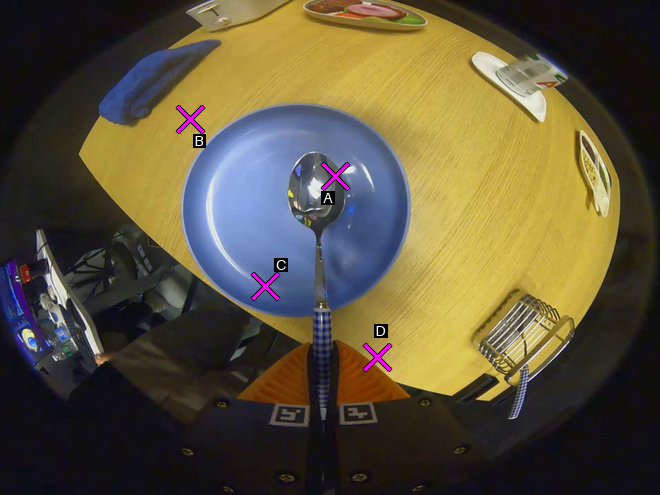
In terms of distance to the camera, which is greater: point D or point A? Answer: Point D
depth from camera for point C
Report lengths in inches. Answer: 7.8 inches
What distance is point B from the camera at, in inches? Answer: 7.5 inches
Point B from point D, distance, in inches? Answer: 15.7 inches
